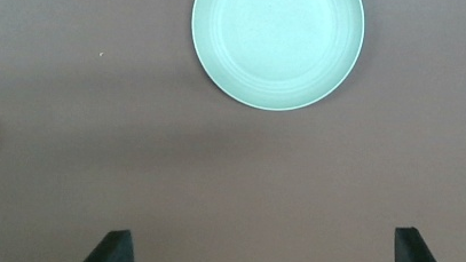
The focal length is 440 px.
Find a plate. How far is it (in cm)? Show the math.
Position in the image: (279, 14)
Edge pixels: (192, 24), (363, 24)
Apparent span = 363 - 192 = 171 px
Actual span ≈ 22.3 cm
Depth = focal length · actual span / apparent span = 440 · 22.3 / 171 = 57.4 cm
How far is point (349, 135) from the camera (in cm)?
62.1
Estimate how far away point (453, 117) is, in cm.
62.3
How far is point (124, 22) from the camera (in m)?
0.591
